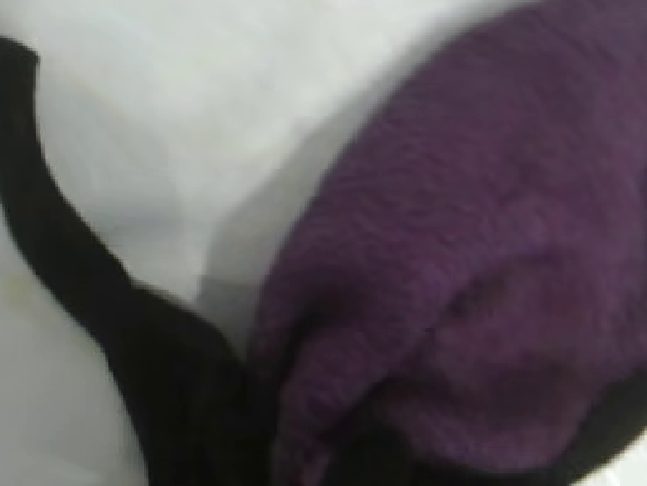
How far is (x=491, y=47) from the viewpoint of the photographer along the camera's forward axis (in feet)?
0.418

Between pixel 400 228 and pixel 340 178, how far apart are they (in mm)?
12

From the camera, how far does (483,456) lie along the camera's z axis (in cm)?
12.2

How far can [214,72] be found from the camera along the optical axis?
12.4 cm

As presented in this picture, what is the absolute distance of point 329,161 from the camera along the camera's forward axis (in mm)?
127

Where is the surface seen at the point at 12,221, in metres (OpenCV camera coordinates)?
(-0.045, -0.003, 0.123)

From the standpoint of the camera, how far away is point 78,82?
0.122 meters

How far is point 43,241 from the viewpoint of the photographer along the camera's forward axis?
0.406ft

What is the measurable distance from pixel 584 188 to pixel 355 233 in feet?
0.110

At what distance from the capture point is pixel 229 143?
126 mm

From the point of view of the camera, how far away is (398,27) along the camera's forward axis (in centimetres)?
12.7

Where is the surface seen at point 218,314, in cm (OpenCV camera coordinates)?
(-1.6, 1.1, 12.8)

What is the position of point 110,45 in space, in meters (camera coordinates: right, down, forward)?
(-0.030, -0.028, 0.122)

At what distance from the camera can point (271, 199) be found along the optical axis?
12.7 centimetres

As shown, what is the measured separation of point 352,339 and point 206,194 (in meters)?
0.031

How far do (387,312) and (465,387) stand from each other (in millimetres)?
16

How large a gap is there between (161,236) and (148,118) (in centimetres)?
1.7

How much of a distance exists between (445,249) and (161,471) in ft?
0.177
